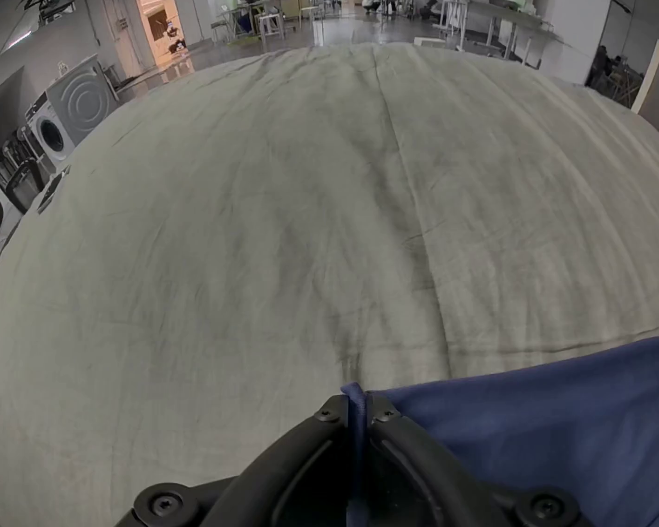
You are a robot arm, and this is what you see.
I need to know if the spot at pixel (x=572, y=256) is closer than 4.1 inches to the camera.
No.
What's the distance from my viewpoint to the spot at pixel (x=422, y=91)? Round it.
Roughly 12 inches.
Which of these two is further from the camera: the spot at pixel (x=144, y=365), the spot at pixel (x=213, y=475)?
The spot at pixel (x=144, y=365).
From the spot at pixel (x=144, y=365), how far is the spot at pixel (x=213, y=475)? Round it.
Roughly 3 inches.
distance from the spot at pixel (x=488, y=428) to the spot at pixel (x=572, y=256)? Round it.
Roughly 6 inches.
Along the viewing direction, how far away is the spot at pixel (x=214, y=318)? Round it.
Roughly 6 inches.
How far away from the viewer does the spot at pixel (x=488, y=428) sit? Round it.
Roughly 4 inches.
